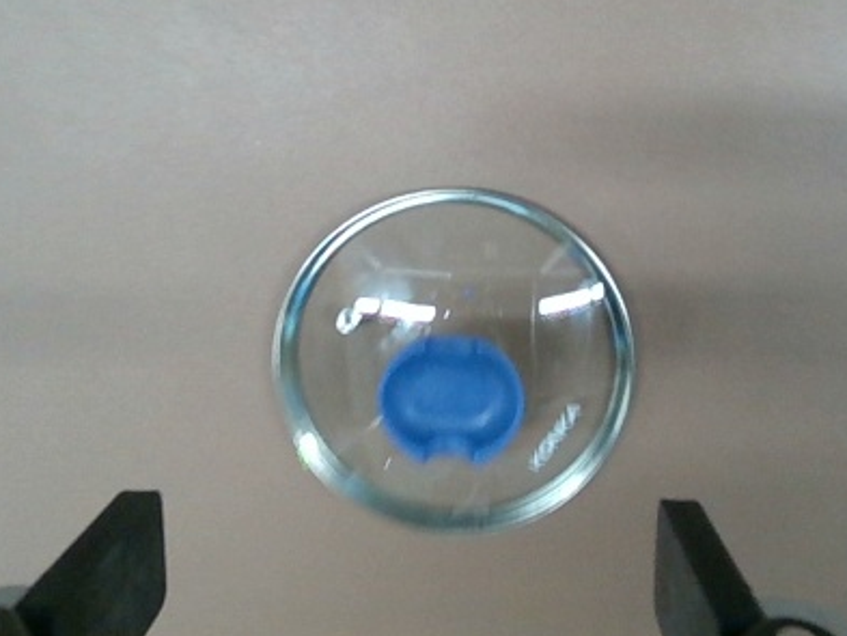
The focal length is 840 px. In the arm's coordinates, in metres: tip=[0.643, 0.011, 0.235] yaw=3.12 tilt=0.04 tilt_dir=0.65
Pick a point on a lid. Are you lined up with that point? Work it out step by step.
Lid: at (453, 346)
Where the gripper would land: (460, 304)
Offset right in the picture ~ -0.001 m
Offset up in the picture ~ -0.009 m
Picture right, in the arm's axes = (cos(yaw), sin(yaw)) = (cos(3.12), sin(3.12)) = (-1.000, 0.022)
Picture up, in the arm's axes = (-sin(yaw), cos(yaw)) = (-0.022, -1.000)
Move = offset right * picture right + offset up * picture up = -0.001 * (-1.000, 0.022) + (-0.009) * (-0.022, -1.000) = (0.001, 0.009) m
New position = tip + move = (0.643, 0.011) + (0.001, 0.009) = (0.644, 0.020) m
Distance to move = sqrt(0.001**2 + 0.009**2) = 0.009 m
Lined up (within 0.02 m)? 0.009 < 0.02, so yes
